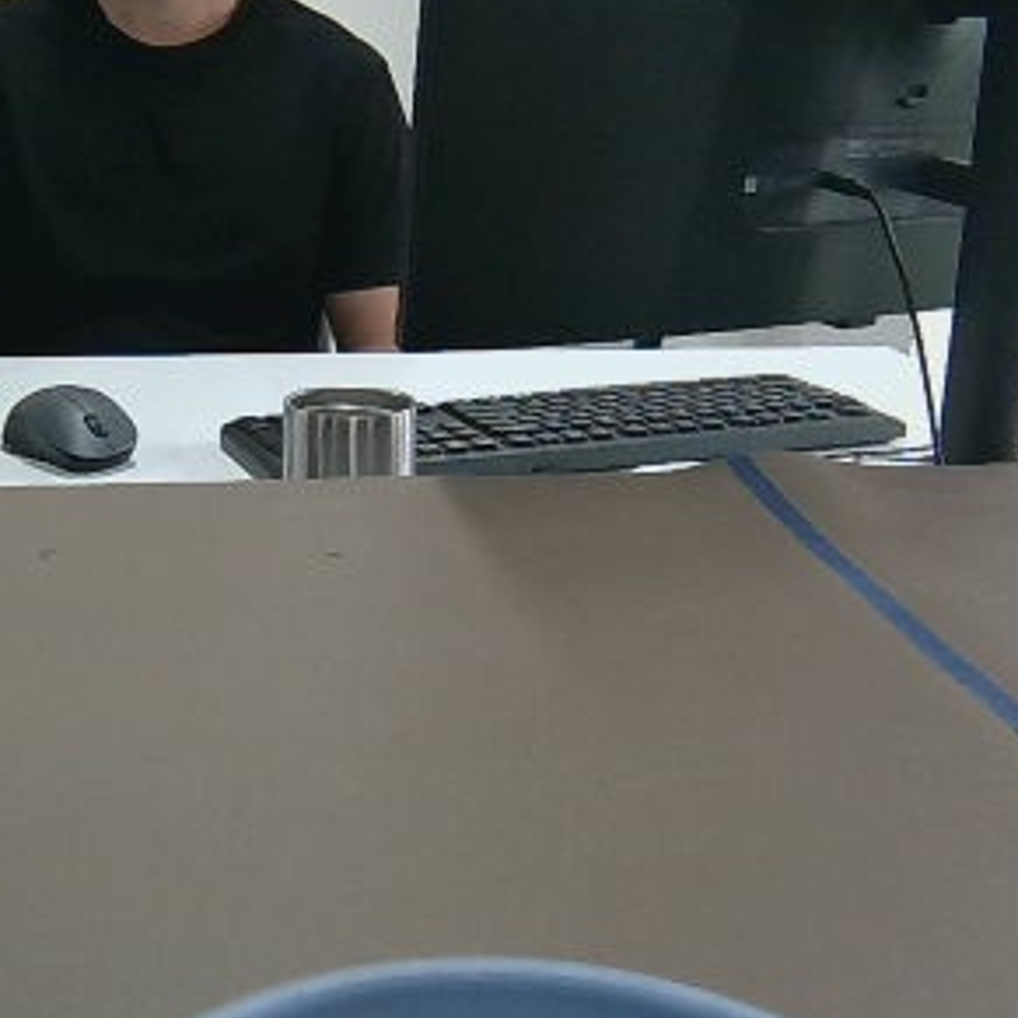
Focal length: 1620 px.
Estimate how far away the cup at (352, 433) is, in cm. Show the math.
Physical span: about 5.4 cm
Edge pixels: (285, 433), (411, 433)
Apparent span = 411 - 285 = 126 px
Distance from the camera = focal length * physical span / apparent span = 1620 * 5.4 / 126 = 69.4 cm
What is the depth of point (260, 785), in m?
0.403
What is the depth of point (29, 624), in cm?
50.1
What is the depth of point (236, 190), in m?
1.493
